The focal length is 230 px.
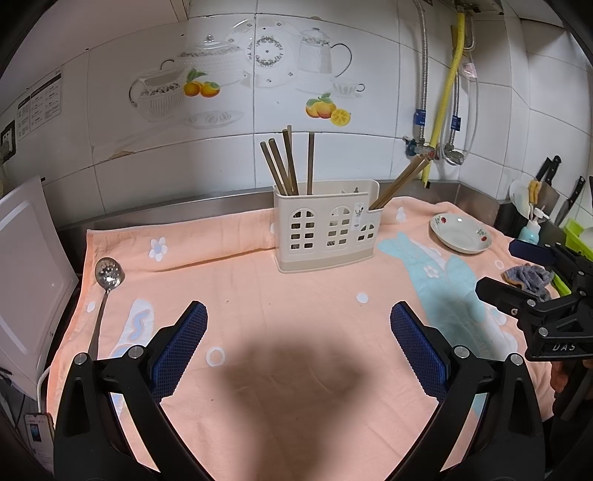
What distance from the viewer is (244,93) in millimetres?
336

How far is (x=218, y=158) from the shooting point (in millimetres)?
382

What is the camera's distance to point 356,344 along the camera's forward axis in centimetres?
27.0

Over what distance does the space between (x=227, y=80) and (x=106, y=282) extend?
435 millimetres

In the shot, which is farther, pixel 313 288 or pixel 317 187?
pixel 317 187

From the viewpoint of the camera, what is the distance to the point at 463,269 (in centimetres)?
39.8

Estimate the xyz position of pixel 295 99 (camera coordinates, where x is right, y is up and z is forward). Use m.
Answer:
(-0.005, 0.261, 0.370)

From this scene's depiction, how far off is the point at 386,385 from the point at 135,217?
1.583 ft

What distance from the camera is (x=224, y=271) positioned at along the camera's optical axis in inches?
15.40

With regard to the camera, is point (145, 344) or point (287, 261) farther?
point (287, 261)

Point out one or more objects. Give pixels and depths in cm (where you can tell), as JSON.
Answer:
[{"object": "slotted metal spoon", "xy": [106, 285], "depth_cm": 31.5}, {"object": "white appliance", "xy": [26, 273]}, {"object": "peach towel", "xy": [259, 296], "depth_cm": 34.5}, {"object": "grey rag", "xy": [528, 277]}, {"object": "cream utensil holder", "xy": [326, 229], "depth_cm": 36.7}]

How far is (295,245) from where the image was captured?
372 millimetres

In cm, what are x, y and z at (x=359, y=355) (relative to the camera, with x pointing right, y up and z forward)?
(7.7, -14.7, 25.5)

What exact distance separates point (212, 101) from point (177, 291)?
33.2 cm

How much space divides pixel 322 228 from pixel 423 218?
0.356m

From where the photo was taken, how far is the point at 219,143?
369mm

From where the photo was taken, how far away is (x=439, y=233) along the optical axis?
499 mm

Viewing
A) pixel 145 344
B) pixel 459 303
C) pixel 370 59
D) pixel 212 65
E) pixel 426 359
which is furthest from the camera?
pixel 370 59
